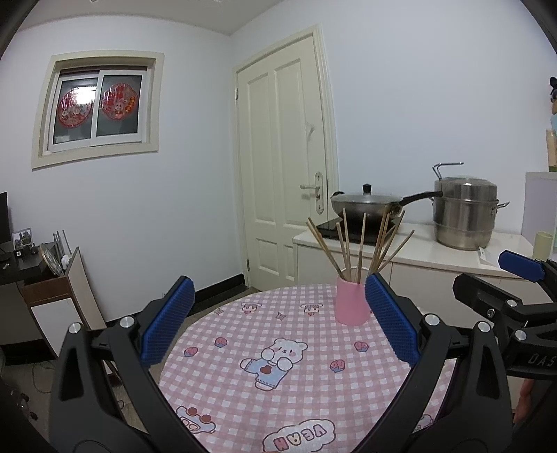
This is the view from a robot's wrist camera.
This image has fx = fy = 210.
Which one is farther, camera-wise: the pink cup @ 351,301 or the pink checked cloth @ 278,382?
A. the pink cup
B. the pink checked cloth
A
Which one is farther, camera-wise: the surface at 134,98 or the surface at 441,86?
A. the surface at 134,98
B. the surface at 441,86
A
Which one is farther, camera-wise: the surface at 272,85 or the surface at 232,244?
A. the surface at 232,244
B. the surface at 272,85
A
Which one is farther, camera-wise: the surface at 381,85 or the surface at 283,167?
A. the surface at 283,167
B. the surface at 381,85
A
depth of the surface at 326,38
A. 1857 millimetres
B. 309 millimetres
C. 562 millimetres
D. 1021 millimetres
D
